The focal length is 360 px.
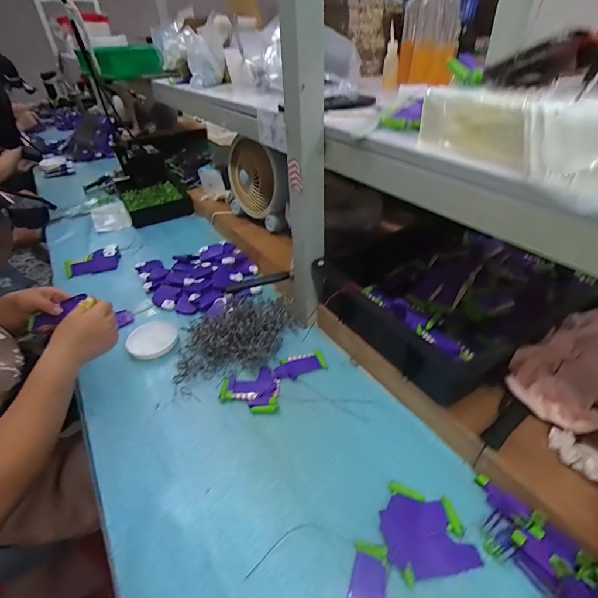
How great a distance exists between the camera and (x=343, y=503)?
0.446 m

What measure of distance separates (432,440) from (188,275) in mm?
621

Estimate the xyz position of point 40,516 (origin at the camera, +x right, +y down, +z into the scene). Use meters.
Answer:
(-0.435, 0.366, 0.606)

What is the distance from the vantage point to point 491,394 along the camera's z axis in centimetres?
48.7

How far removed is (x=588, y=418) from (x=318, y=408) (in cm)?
33.9

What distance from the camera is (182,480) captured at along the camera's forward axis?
484 mm

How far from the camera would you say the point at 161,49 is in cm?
116.1

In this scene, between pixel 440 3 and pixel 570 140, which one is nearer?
pixel 570 140

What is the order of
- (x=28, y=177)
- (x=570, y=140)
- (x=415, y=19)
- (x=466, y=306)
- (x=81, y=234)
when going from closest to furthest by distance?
(x=570, y=140)
(x=466, y=306)
(x=415, y=19)
(x=81, y=234)
(x=28, y=177)

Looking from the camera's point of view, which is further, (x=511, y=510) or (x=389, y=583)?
(x=511, y=510)

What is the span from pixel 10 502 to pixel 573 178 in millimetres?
716

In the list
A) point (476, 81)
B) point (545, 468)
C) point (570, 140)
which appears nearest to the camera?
point (570, 140)

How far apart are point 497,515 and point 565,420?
0.140 metres

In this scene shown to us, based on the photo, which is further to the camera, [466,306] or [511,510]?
[466,306]

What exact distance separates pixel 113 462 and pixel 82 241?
32.49 inches

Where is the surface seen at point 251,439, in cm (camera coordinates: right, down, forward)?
(-7.0, 20.6, 52.8)

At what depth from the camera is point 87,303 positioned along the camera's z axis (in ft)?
1.958

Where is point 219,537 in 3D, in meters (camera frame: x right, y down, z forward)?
(-0.094, 0.283, 0.428)

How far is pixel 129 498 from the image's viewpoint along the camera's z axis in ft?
1.524

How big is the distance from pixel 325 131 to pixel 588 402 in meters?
0.474

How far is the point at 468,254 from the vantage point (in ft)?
2.230

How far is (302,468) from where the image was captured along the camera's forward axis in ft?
1.600

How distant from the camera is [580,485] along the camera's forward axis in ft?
1.289
